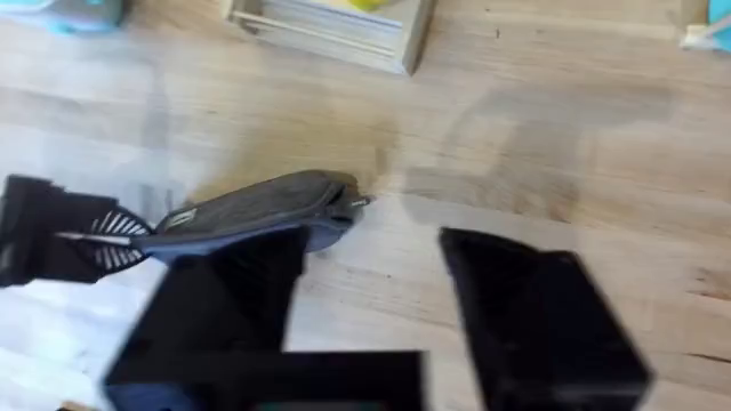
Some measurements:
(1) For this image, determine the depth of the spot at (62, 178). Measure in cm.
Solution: It's about 54.7 cm away.
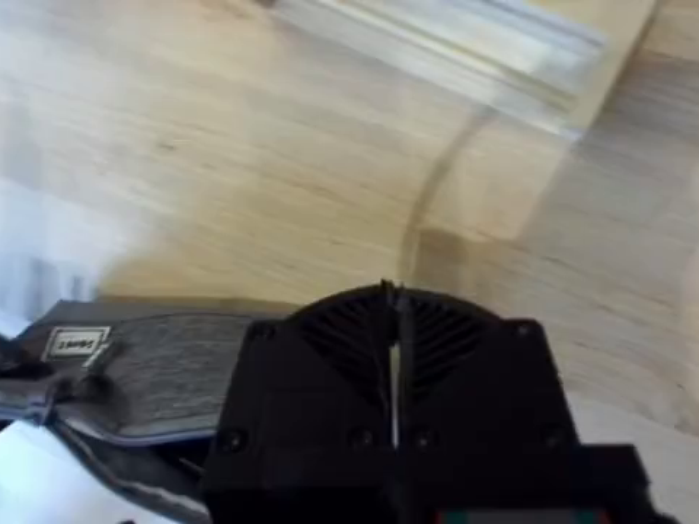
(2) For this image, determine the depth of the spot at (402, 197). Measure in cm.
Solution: It's about 28.6 cm away.
